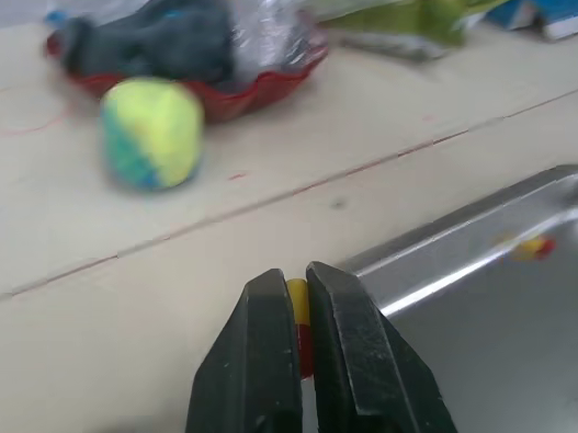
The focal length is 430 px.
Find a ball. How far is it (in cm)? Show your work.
Pixel: (151, 116)
Opposite edges: (151, 79), (151, 189)
Size in the image = 189 - 79 = 110 px
Actual size: about 6.7 cm
Distance from the camera = focal length * actual size / size in the image = 430 * 6.7 / 110 = 26.2 cm
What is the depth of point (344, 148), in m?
0.331
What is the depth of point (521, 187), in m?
0.267
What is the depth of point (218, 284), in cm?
23.4
